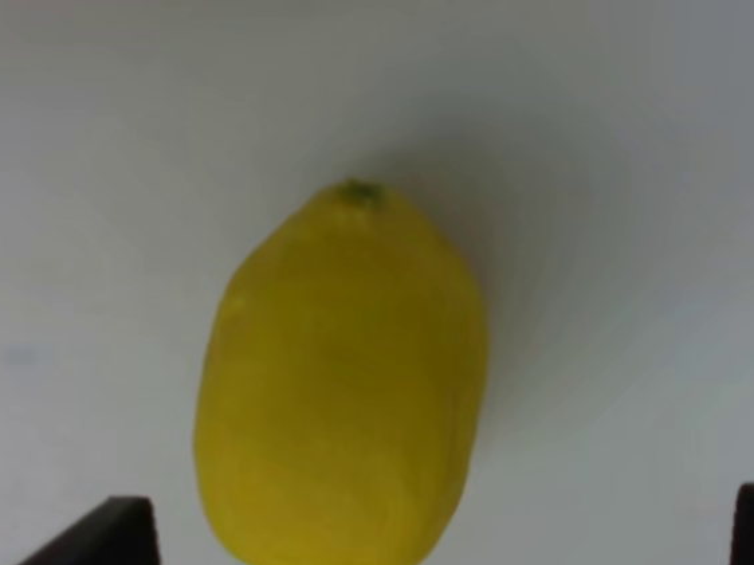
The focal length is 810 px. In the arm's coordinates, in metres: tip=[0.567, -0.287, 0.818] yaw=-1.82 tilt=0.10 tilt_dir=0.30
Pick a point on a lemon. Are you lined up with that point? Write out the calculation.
Lemon: pixel (340, 396)
Going straight down, the gripper lands at: (448, 442)
Gap right in the image ~ -0.019 m
Gap up in the image ~ 0.011 m
Image right, in the arm's axes = (cos(yaw), sin(yaw)) = (cos(-1.82), sin(-1.82)) = (-0.247, -0.969)
Image up, in the arm's axes = (-sin(yaw), cos(yaw)) = (0.969, -0.247)
Move = gap right * image right + gap up * image up = -0.019 * (-0.247, -0.969) + 0.011 * (0.969, -0.247) = (0.015, 0.016) m
Target = tip + move = (0.567, -0.287) + (0.015, 0.016) = (0.582, -0.271) m
Length of the move = sqrt(0.015**2 + 0.016**2) = 0.022 m
Lined up (within 0.02 m)? 0.022 >= 0.02, so no
